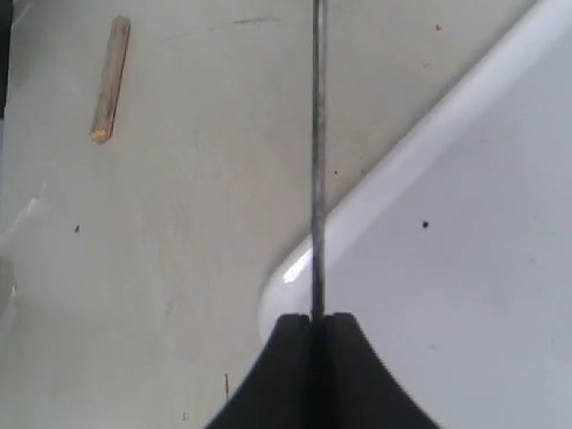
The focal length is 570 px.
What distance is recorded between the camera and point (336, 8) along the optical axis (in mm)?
385

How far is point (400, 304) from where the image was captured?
254 millimetres

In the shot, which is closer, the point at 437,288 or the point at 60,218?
the point at 437,288

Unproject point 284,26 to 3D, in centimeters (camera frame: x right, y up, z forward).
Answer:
(-0.1, 13.8, 41.9)

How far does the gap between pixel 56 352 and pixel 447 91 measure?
1.062 ft

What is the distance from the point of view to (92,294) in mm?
429

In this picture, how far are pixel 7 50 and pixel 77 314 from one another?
77.2cm

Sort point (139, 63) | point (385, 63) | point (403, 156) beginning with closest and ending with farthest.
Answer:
point (403, 156)
point (385, 63)
point (139, 63)

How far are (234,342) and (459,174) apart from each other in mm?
148

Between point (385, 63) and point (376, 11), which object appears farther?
point (376, 11)

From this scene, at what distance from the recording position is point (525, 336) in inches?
8.42

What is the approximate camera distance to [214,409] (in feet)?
0.992

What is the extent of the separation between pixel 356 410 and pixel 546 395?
0.491 ft

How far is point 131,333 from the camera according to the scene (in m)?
0.377

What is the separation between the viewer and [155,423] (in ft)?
1.071

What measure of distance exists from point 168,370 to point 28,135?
43.2 cm

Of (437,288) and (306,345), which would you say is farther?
(437,288)

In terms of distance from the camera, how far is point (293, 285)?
29.5 cm

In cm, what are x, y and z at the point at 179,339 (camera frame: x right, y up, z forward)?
(-6.2, -7.3, 34.4)

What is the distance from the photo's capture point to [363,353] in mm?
97

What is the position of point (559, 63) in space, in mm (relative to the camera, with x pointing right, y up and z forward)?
(123, 68, 254)

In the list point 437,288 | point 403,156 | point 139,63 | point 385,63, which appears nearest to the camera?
point 437,288

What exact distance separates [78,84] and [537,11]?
19.90 inches
